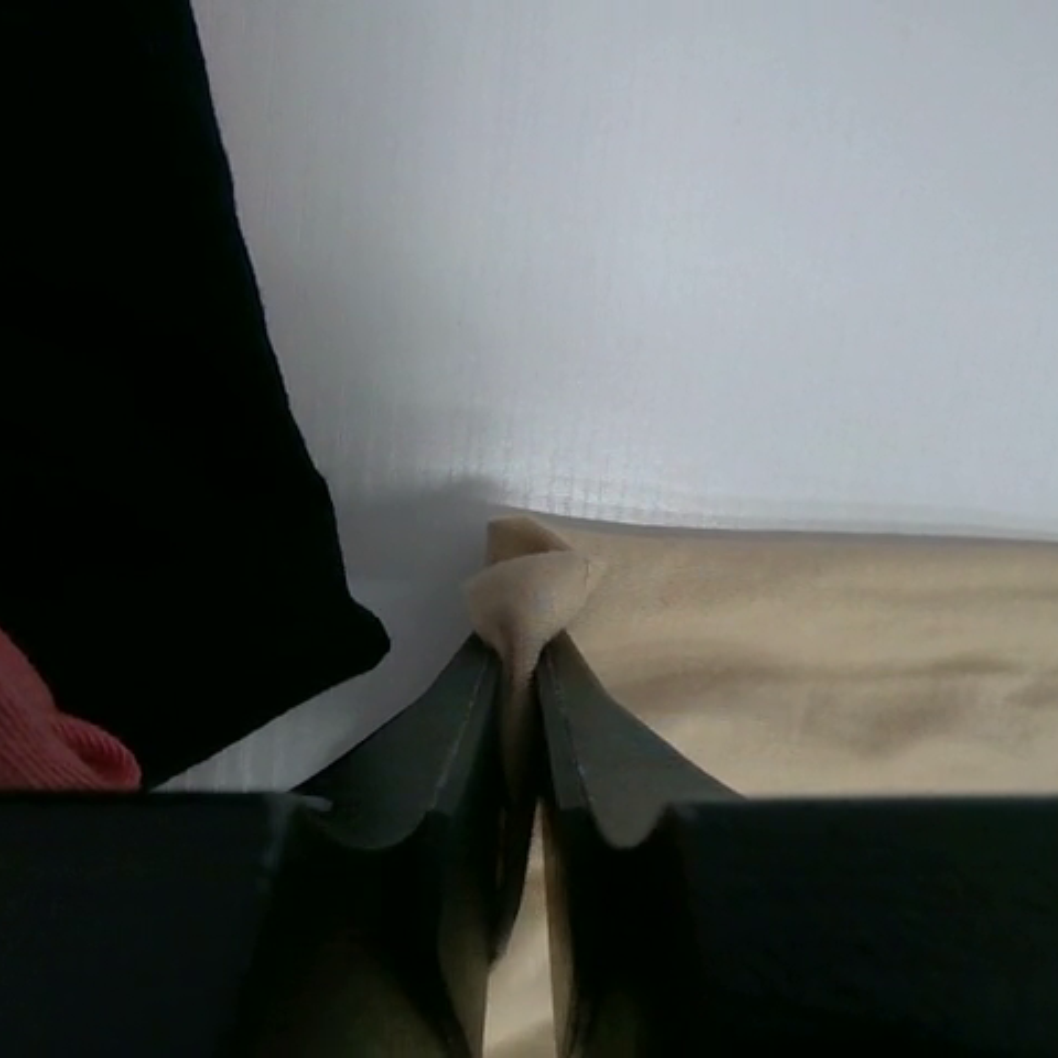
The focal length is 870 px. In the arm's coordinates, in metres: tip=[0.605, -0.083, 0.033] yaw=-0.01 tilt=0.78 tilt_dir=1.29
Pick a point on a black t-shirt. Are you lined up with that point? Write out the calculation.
Black t-shirt: at (38, 331)
Going straight down, the gripper lands at: (518, 642)
Error right in the image ≈ -0.066 m
Error up in the image ≈ 0.048 m
Image right, in the arm's axes = (cos(yaw), sin(yaw)) = (cos(-0.01), sin(-0.01)) = (1.000, -0.010)
Image up, in the arm's axes = (-sin(yaw), cos(yaw)) = (0.010, 1.000)
Move = error right × image right + error up × image up = -0.066 × (1.000, -0.010) + 0.048 × (0.010, 1.000) = (-0.066, 0.049) m
Target = tip + move = (0.605, -0.083) + (-0.066, 0.049) = (0.539, -0.034) m
Distance to move = √((-0.066)² + 0.049²) = 0.082 m
Lined up (within 0.02 m)? 0.082 ≥ 0.02, so no
